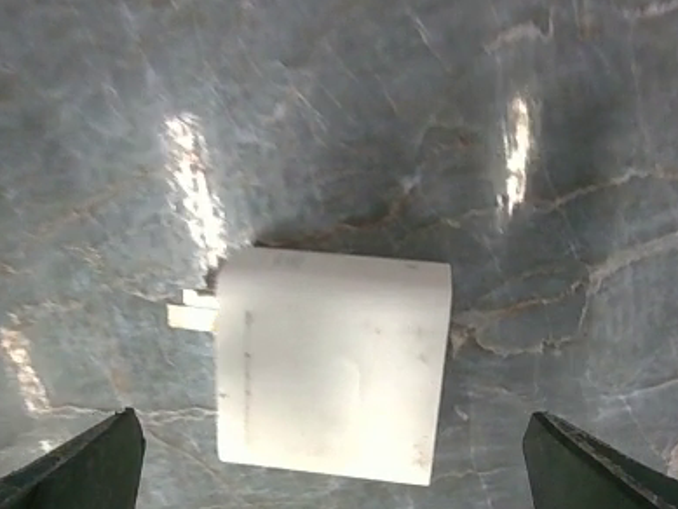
Going straight from the worktop at (624, 122) to the white plug at (332, 363) covers 3.6 inches.
Edge to edge, the white plug spans 2.2 inches.
From the viewpoint of this photo, the worktop is 6.5 inches away.
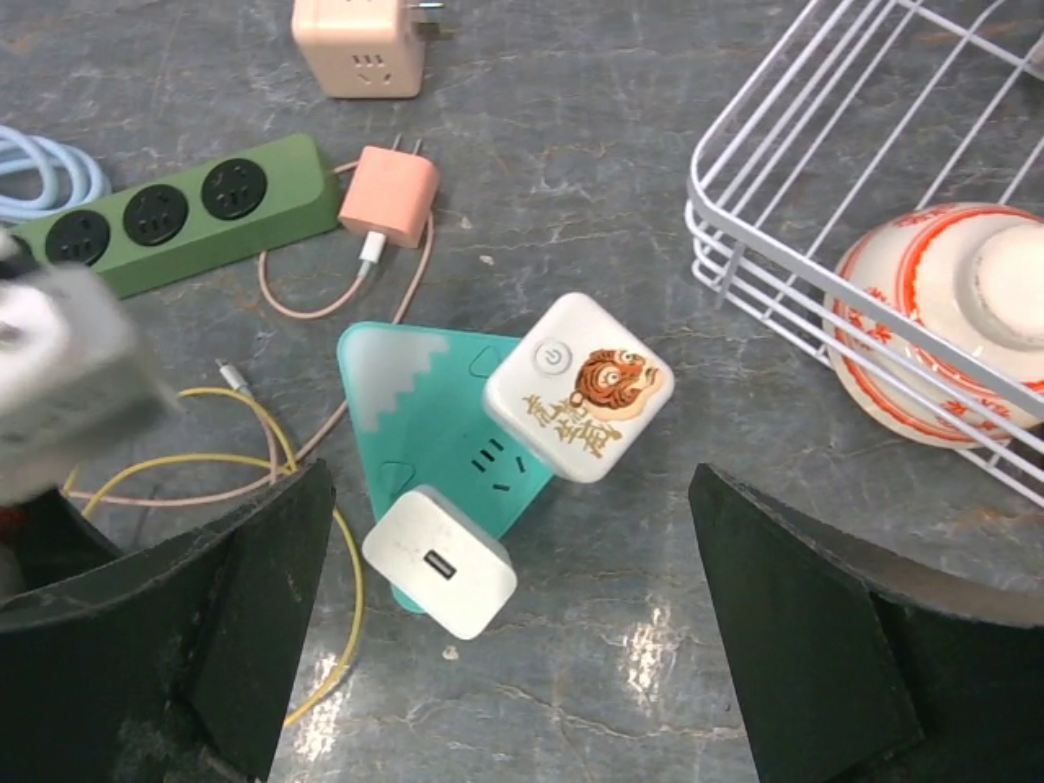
Going straight from the green three-socket power strip at (180, 212) to the grey marbled table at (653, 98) covers 10.6 inches.
Edge to edge, the green three-socket power strip spans 2.0 inches.
From the viewpoint of this photo, the grey marbled table is 14.3 inches away.
